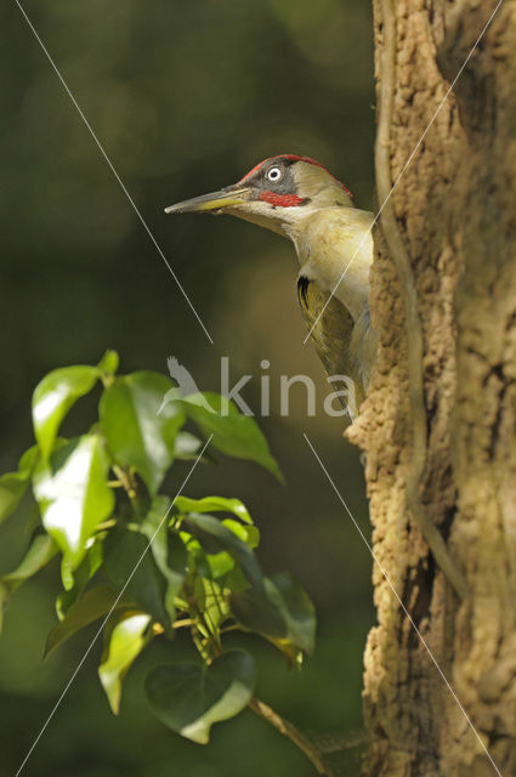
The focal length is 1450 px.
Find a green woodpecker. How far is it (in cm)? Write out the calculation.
Position in the image: (318, 254)
Edges: (262, 162), (367, 385)
Size in the image = sqrt((367 - 262)^2 + (385 - 162)^2) = 246 px
Physical size ≈ 13.0 cm
Distance from the camera = focal length * physical size / size in the image = 1450 * 13.0 / 246 = 76.6 cm
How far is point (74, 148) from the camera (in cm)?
110.1
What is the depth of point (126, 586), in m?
0.471
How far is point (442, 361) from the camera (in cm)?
48.8
